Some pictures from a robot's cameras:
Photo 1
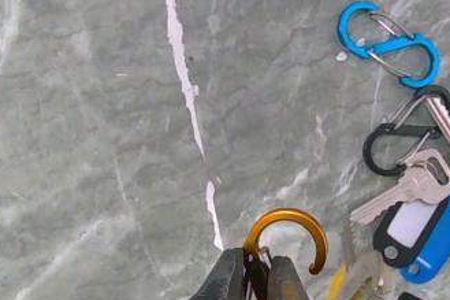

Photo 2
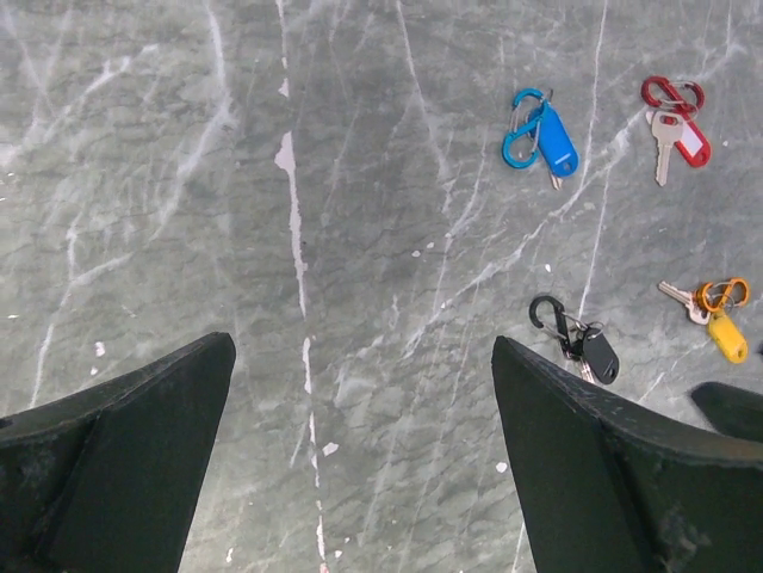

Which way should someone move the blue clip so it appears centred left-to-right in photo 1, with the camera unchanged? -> left
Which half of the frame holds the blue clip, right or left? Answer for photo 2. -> right
